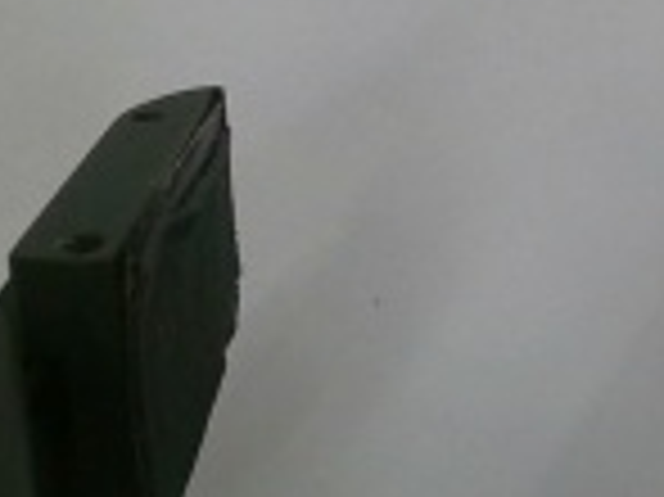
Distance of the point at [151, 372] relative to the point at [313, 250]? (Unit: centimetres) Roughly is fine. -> 8
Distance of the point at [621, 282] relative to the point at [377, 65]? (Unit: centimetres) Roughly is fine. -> 6
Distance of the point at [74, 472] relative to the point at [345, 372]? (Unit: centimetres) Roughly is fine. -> 7
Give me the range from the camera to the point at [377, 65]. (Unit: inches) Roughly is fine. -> 7
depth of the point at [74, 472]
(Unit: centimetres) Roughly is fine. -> 8
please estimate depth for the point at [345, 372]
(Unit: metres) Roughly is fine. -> 0.15
